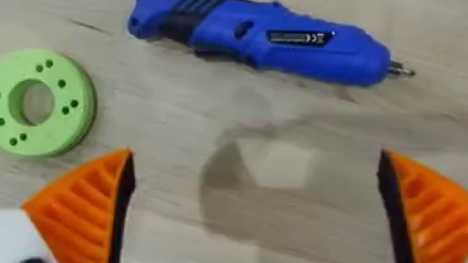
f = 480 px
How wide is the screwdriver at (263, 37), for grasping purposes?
5.2 centimeters
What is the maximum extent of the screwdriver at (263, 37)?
20.2 centimeters
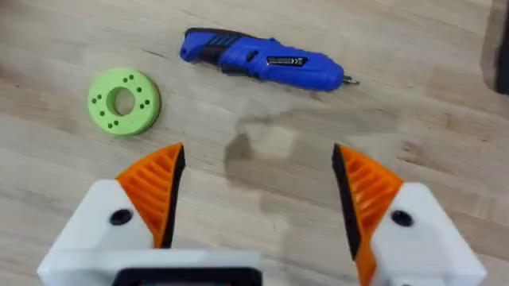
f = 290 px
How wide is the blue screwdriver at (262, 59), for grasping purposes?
5.2 centimeters
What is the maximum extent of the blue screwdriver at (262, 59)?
20.2 centimeters
